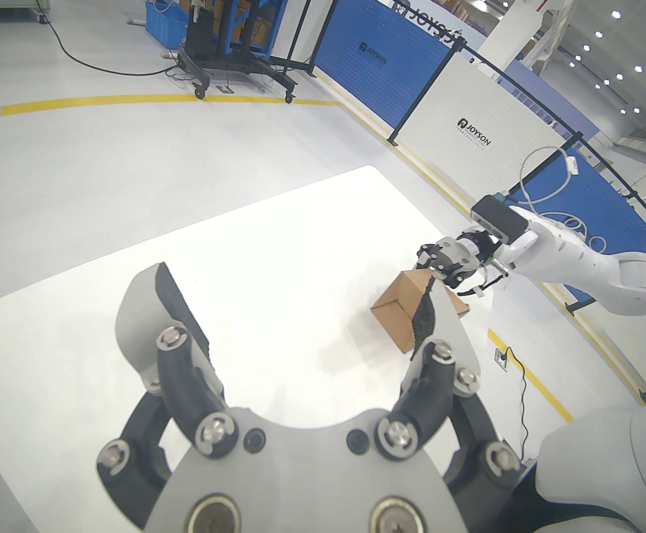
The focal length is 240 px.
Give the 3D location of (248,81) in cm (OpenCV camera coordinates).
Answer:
(-59.4, -186.3, 228.4)

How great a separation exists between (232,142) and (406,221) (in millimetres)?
1415

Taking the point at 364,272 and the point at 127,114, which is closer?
the point at 364,272

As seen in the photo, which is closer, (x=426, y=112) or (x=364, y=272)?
(x=364, y=272)

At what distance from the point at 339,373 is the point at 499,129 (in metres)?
3.199

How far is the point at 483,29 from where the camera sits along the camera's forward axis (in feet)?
8.819

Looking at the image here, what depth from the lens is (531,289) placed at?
242.2 cm

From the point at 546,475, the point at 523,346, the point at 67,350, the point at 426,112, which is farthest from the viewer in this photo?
the point at 426,112

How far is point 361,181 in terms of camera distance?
2.437ft

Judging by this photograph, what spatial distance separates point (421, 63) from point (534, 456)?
11.753 ft

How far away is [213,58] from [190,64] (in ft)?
0.951

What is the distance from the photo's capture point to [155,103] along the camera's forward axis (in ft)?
4.960

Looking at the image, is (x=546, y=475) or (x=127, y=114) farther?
(x=127, y=114)

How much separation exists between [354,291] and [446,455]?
31.3 centimetres

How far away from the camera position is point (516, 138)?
2.294 meters

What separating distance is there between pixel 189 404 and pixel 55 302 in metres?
0.317

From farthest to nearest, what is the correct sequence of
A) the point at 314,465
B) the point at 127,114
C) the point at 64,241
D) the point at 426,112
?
1. the point at 426,112
2. the point at 127,114
3. the point at 64,241
4. the point at 314,465

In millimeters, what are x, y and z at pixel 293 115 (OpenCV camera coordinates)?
(-145, -1478, 2256)

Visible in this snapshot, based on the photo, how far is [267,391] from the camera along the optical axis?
1.016 ft

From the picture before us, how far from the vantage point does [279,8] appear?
7.451 feet

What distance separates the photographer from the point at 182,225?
1.117 meters

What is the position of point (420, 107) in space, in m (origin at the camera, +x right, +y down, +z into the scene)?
(1.304, -1.908, 2.714)

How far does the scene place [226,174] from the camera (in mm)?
1430
